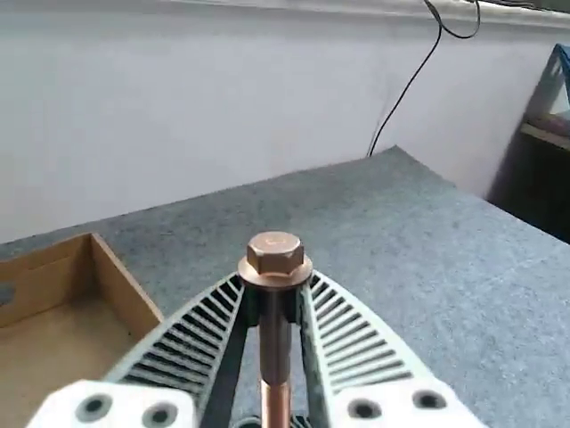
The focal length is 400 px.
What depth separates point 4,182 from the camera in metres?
0.471

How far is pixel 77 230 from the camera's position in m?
0.533

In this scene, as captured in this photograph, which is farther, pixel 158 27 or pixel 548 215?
pixel 548 215

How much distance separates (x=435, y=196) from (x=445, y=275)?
249mm

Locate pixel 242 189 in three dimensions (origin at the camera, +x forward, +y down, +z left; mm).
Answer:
(673, -39, 71)

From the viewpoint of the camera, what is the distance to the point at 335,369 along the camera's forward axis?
0.085m

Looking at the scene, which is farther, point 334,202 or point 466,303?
point 334,202

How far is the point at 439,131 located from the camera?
0.906 m

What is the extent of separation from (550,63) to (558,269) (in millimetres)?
731

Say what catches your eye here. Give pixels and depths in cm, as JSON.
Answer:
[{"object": "held bolt", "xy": [274, 258], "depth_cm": 11.5}]

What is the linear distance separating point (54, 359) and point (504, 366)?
42.2 cm

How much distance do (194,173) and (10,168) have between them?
0.231m

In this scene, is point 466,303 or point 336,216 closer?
point 466,303

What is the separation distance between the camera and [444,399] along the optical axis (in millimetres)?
74

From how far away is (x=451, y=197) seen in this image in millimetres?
736

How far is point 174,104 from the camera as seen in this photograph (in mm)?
543

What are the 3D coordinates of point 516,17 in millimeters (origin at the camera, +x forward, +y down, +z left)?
(839, -408, -483)

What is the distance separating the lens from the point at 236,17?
53.2cm
